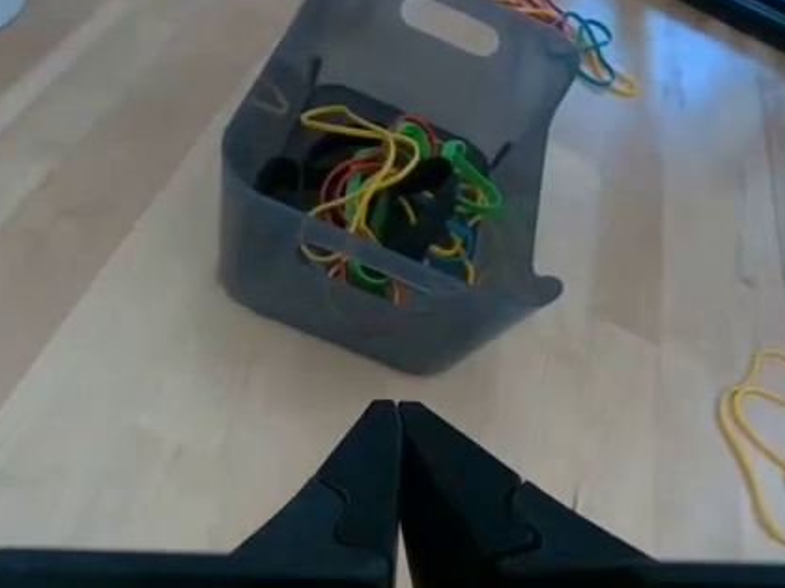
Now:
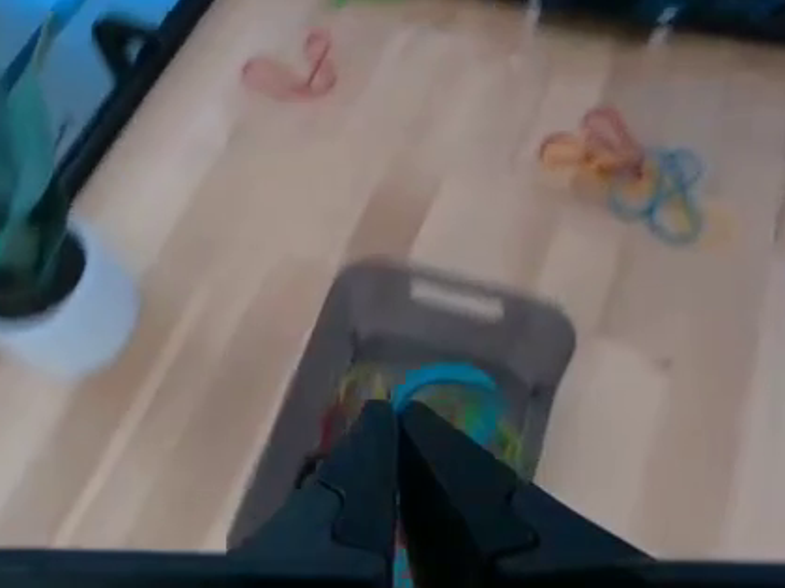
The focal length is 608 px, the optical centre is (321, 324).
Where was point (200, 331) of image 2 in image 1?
[109, 37]
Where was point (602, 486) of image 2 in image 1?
[558, 253]
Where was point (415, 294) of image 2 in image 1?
[403, 12]
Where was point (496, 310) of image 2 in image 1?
[487, 40]
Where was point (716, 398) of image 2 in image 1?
[638, 201]
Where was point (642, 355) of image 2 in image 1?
[576, 158]
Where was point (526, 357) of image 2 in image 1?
[494, 116]
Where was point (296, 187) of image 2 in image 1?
out of view
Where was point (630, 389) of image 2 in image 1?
[571, 181]
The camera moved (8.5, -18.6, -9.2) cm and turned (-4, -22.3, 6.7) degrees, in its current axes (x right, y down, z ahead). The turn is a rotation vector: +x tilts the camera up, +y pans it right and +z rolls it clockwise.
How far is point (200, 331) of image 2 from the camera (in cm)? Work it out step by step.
In image 1: (109, 37)
Lens distortion: small
Corrected for the turn = (109, 37) rotated by (4, 22.3, -6.7) degrees = (317, 17)
Shift in y = 17 - 331 = -314 px
Pixels from centre = 17 - 324 = -307 px
Depth = (focal length · move down - pixels from centre · move ahead) / shift = (608 · (-18.6) - (-307) · (-9.2)) / (-314) = (-11308.8 - 2824.4) / (-314) = -14133.2 / (-314) = 45.0 cm
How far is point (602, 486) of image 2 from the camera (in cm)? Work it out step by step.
In image 1: (558, 253)
Lens distortion: small
Corrected for the turn = (558, 253) rotated by (4, 22.3, -6.7) degrees = (889, 130)
Shift in y = 130 - 486 = -356 px
Pixels from centre = 130 - 324 = -194 px
Depth = (focal length · move down - pixels from centre · move ahead) / shift = (608 · (-18.6) - (-194) · (-9.2)) / (-356) = (-11308.8 - 1784.8) / (-356) = -13093.6 / (-356) = 36.8 cm
